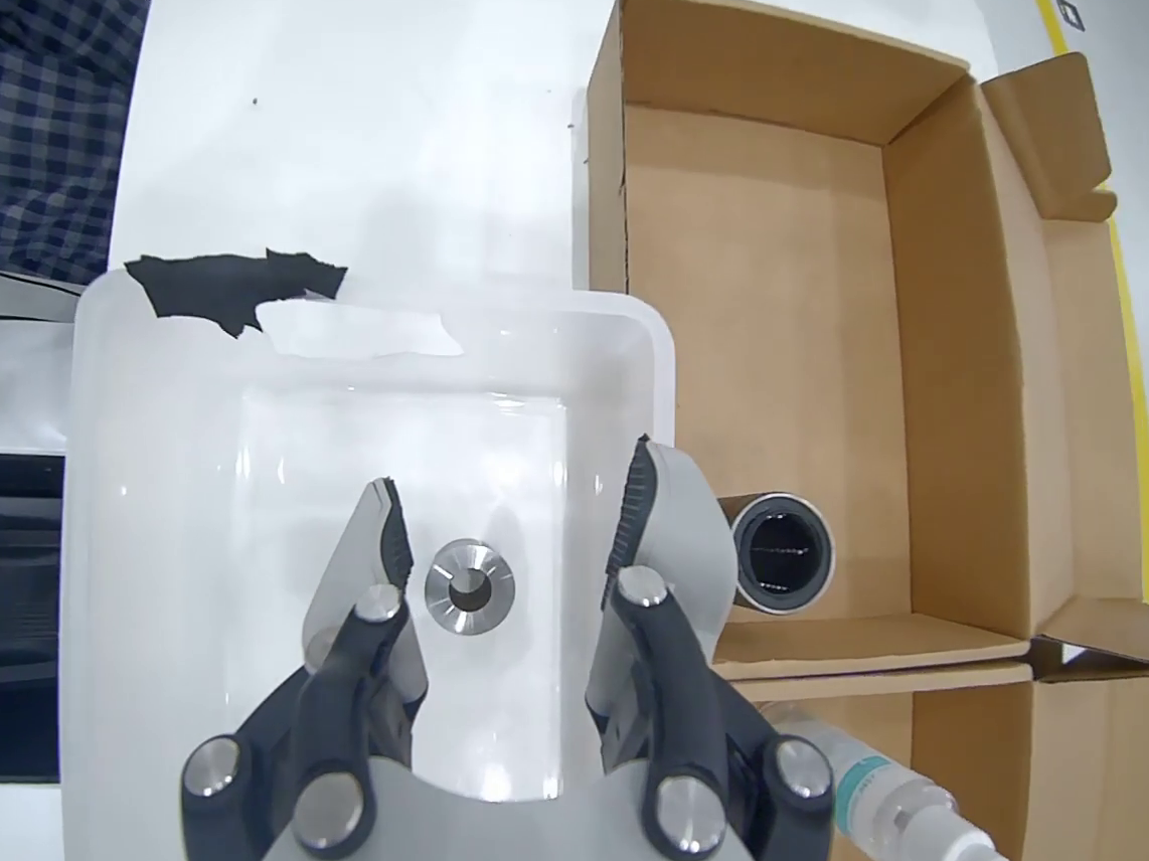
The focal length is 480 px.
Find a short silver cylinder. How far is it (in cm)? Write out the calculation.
Location: (469, 589)
Endpoints: (449, 631), (490, 547)
Size in the image = sqrt((490 - 449)**2 + (631 - 547)**2) = 93 px
Actual size ~ 3.8 cm
Distance from the camera = focal length * actual size / size in the image = 480 * 3.8 / 93 = 19.6 cm
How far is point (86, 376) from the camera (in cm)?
14.6
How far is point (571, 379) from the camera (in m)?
0.241
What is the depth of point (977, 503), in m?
0.247
